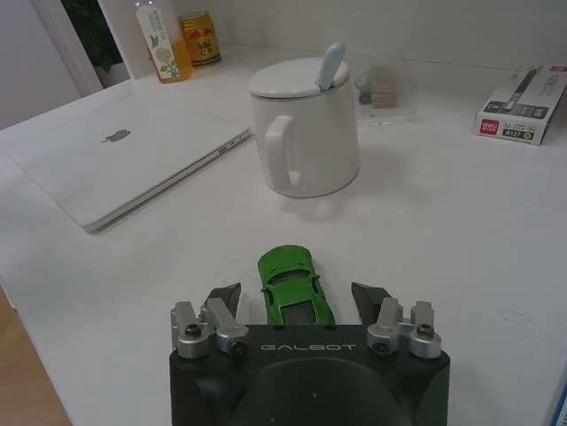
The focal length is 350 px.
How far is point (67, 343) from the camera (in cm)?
23.0
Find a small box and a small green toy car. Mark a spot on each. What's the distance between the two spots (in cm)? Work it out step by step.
Small box: pixel (523, 106), depth: about 32.7 cm
Small green toy car: pixel (293, 288), depth: about 20.9 cm
Gap across the image: about 26.9 cm
Depth gap = 32.7 - 20.9 = 11.8 cm
Straight-line distance = sqrt(gap across the image^2 + depth gap^2) = sqrt(26.9^2 + 11.8^2) = 29.4 cm
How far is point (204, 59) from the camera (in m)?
0.665
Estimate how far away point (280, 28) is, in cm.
67.3
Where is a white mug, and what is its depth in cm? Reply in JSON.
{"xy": [306, 123], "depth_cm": 26.4}
